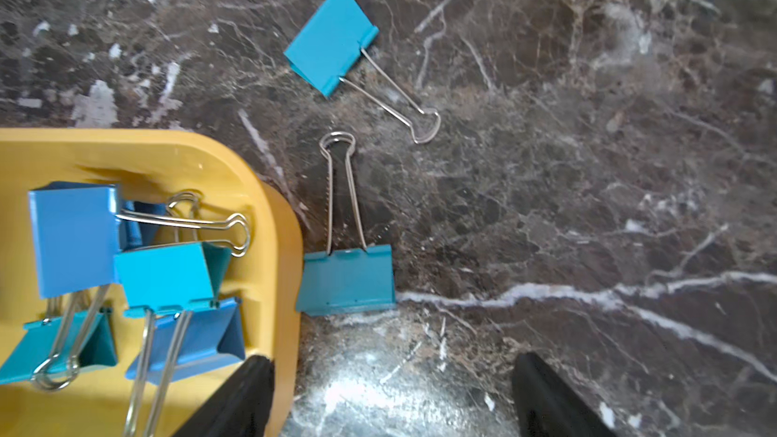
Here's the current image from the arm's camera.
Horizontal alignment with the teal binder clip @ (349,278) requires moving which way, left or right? left
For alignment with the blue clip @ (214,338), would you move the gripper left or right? left
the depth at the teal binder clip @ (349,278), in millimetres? 170
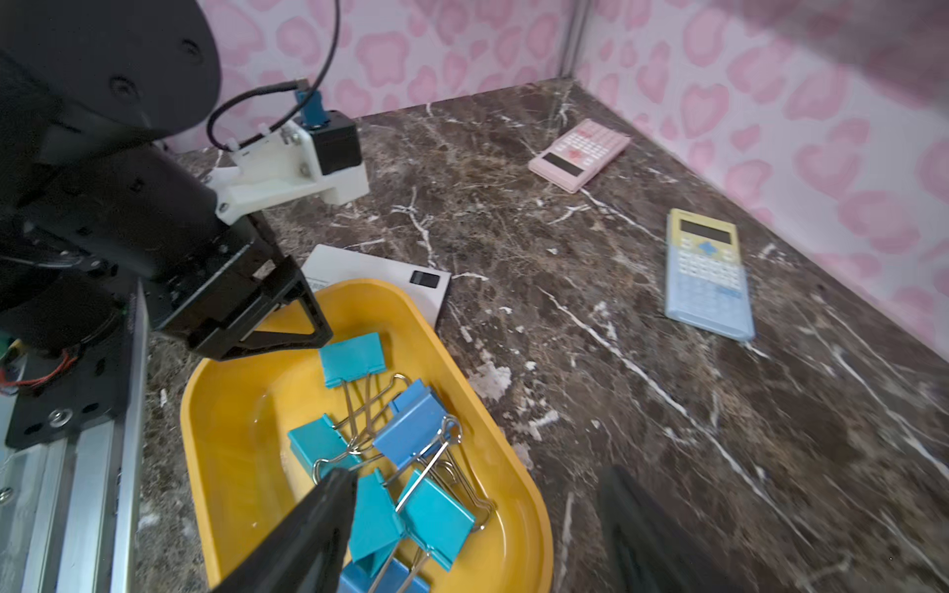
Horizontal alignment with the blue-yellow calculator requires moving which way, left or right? right
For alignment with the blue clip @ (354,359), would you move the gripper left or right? left
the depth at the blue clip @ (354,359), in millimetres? 286
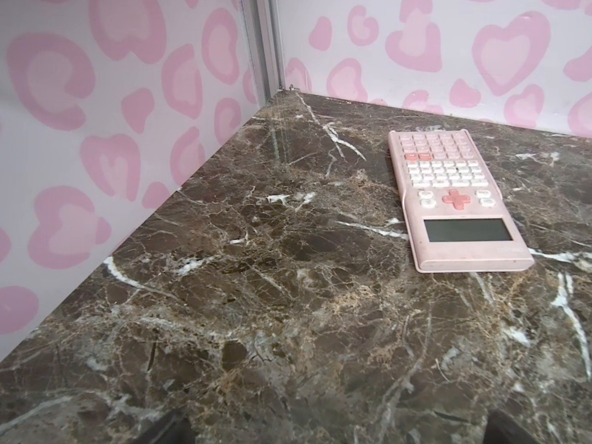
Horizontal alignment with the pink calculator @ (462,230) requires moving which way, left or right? right
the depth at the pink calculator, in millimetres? 222
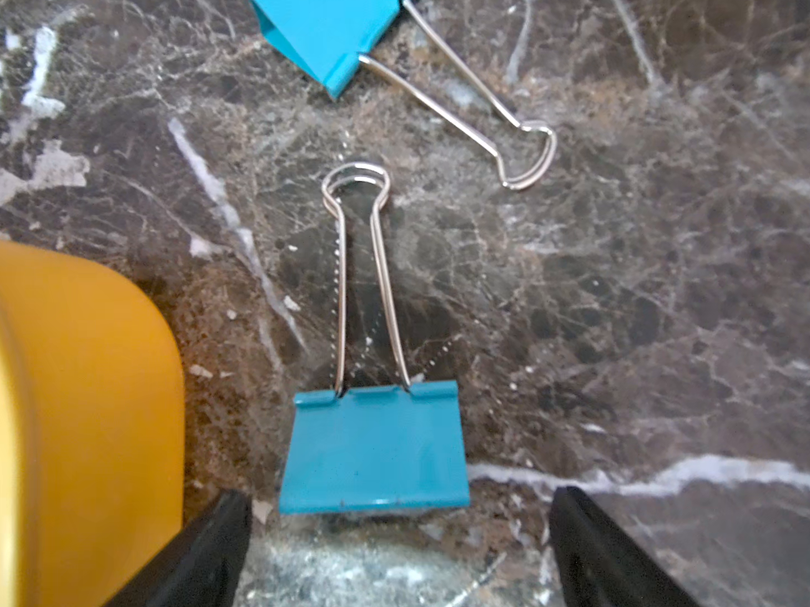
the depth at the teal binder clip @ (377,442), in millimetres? 105
